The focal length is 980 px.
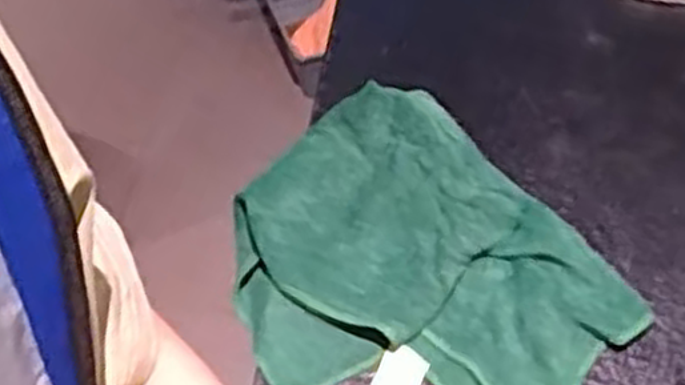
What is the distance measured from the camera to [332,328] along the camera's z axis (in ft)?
2.013

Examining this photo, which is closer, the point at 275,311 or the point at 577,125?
the point at 275,311

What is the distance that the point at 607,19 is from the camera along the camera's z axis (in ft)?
2.512

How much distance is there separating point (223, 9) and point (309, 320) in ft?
4.667

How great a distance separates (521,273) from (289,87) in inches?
49.44

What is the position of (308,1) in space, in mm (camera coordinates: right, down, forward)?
(-60, -343, 1796)

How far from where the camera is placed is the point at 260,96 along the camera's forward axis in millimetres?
1616

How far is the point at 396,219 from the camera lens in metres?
0.627

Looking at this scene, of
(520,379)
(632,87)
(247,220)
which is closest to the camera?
(520,379)

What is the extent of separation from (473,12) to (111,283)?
48.8cm

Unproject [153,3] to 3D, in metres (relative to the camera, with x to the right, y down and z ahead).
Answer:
(-0.335, -0.337, 1.794)

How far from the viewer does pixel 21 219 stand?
27.2 cm

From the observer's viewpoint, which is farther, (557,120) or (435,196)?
(557,120)

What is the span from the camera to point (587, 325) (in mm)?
600

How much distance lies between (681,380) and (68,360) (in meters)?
0.421

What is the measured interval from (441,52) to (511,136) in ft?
0.302

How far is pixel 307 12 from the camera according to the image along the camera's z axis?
178.7 cm

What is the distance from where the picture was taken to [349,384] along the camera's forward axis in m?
0.591

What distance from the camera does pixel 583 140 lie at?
70.8 centimetres

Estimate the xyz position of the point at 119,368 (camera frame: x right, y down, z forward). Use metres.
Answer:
(-0.081, 0.064, 0.356)

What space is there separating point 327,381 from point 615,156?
27.2 cm

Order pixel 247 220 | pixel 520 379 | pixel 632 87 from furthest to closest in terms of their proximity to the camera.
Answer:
pixel 632 87 > pixel 247 220 > pixel 520 379
